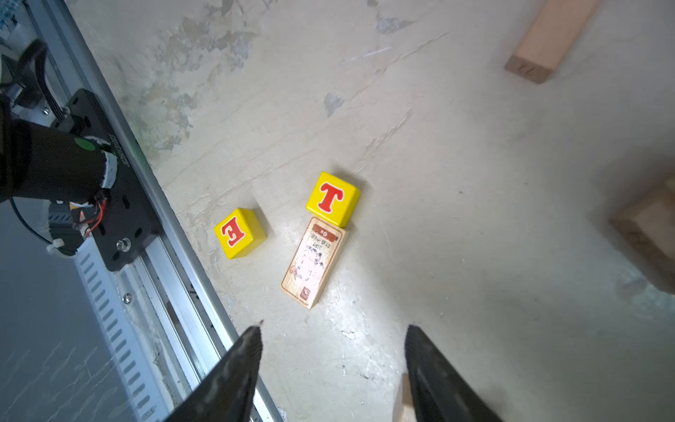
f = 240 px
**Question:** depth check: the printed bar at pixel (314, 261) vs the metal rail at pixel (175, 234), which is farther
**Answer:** metal rail

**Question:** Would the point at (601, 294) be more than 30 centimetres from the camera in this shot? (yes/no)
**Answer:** No.

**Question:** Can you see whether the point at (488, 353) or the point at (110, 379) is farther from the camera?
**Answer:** point at (110, 379)

